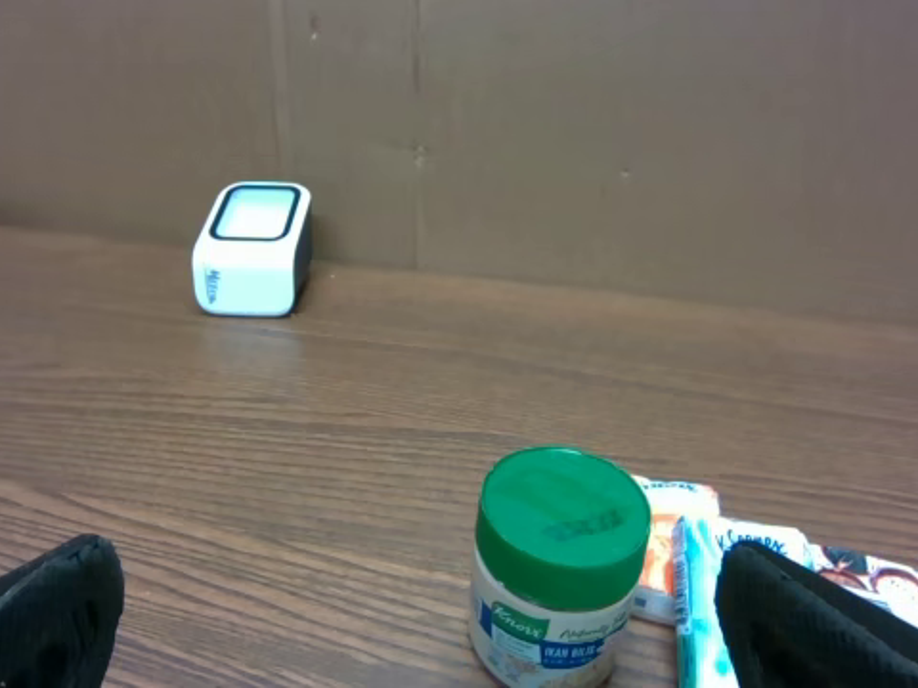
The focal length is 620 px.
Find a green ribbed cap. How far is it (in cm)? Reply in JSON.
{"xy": [563, 524], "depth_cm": 22.7}
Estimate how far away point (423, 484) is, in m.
0.365
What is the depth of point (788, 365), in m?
0.485
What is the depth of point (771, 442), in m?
0.403
